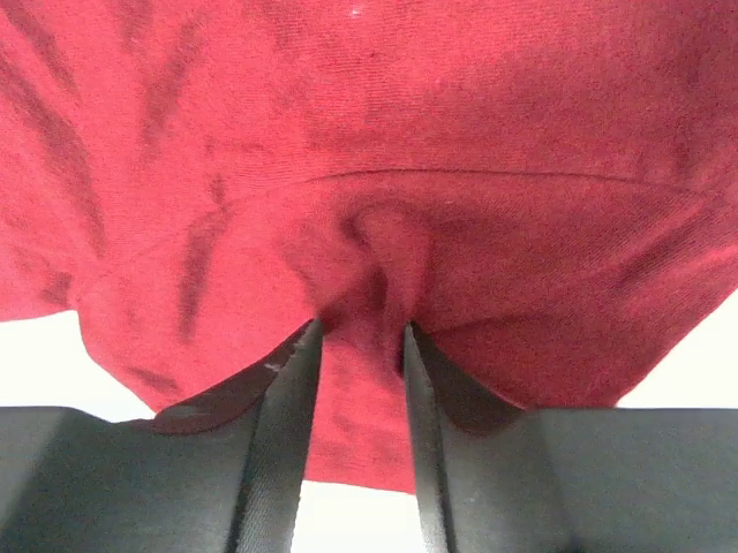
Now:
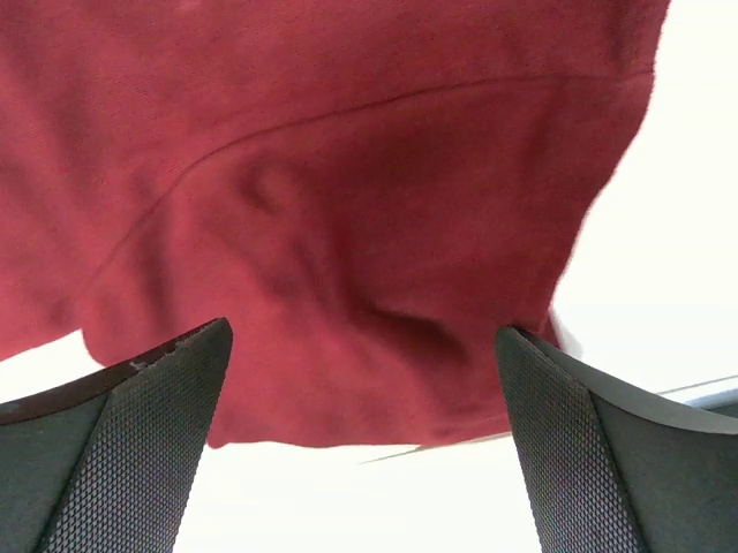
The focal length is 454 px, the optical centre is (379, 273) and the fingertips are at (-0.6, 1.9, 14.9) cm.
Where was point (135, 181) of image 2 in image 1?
[213, 177]
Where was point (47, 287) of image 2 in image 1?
[49, 262]
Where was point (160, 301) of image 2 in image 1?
[189, 304]
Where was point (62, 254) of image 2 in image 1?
[88, 230]
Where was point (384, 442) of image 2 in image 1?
[380, 486]
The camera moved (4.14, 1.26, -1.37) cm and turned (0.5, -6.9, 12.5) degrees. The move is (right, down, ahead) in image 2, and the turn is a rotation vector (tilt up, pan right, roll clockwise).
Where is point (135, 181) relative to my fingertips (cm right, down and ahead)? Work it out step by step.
Match in image 1: (213, 177)
Lens distortion: small
Corrected for the turn = (213, 177) rotated by (-0.5, 6.9, -12.5) degrees = (257, 216)
Disparity in x = 257 - 135 = 122 px
Pixels from centre = 257 - 379 = -122 px
Depth = (focal length × move right - pixels from centre × move ahead) / disparity = (454 × 4.14 - (-122) × (-1.37)) / 122 = (1879.56 - 167.14) / 122 = 1712.42 / 122 = 14.0 cm
Right of the camera = (x - centre x) × depth / focal length = (135 - 379) × 14.0 / 454 = -7.5 cm
Down from the camera = (y - centre y) × depth / focal length = (181 - 273) × 14.0 / 454 = -2.8 cm
From the fingertips = (right, down, depth) - fingertips = (-7.5, -2.8, 14.0) - (-0.6, 1.9, 14.9) = (-6.9, -4.7, -0.9) cm
Between the fingers? no
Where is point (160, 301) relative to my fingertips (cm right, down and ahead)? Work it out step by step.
Match in image 1: (189, 304)
Lens distortion: small
Corrected for the turn = (189, 304) rotated by (-0.5, 6.9, -12.5) degrees = (261, 340)
Disparity in x = 261 - 160 = 101 px
Pixels from centre = 261 - 379 = -118 px
Depth = (focal length × move right - pixels from centre × move ahead) / disparity = (454 × 4.14 - (-118) × (-1.37)) / 101 = (1879.56 - 161.66) / 101 = 1717.9 / 101 = 17.0 cm
Right of the camera = (x - centre x) × depth / focal length = (160 - 379) × 17.0 / 454 = -8.2 cm
Down from the camera = (y - centre y) × depth / focal length = (301 - 273) × 17.0 / 454 = 1.0 cm
From the fingertips = (right, down, depth) - fingertips = (-8.2, 1.0, 17.0) - (-0.6, 1.9, 14.9) = (-7.6, -0.9, 2.1) cm
Between the fingers? no
